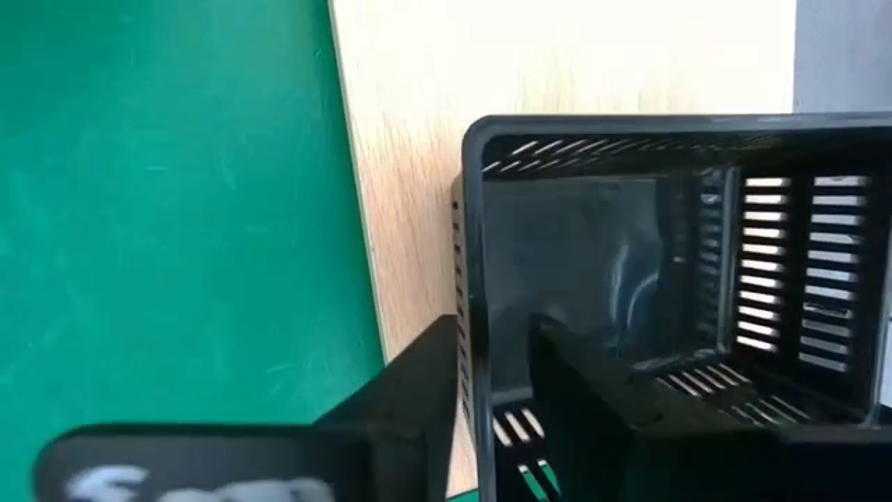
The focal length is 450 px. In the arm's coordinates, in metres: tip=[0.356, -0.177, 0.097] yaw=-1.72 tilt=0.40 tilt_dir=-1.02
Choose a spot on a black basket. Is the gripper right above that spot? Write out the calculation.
Black basket: pixel (655, 265)
Going straight down, the gripper lands at: (430, 292)
Error right in the picture: about 0.105 m
Error up in the picture: about 0.005 m
Picture right, in the arm's axes = (cos(yaw), sin(yaw)) = (cos(-1.72), sin(-1.72)) = (-0.149, -0.989)
Picture up, in the arm's axes = (-sin(yaw), cos(yaw)) = (0.989, -0.149)
Move = error right * picture right + error up * picture up = 0.105 * (-0.149, -0.989) + 0.005 * (0.989, -0.149) = (-0.011, -0.105) m
Target = tip + move = (0.356, -0.177) + (-0.011, -0.105) = (0.345, -0.282) m
Distance to move = sqrt((-0.011)^2 + (-0.105)^2) = 0.106 m
Lined up (within 0.02 m)? 0.106 >= 0.02, so no
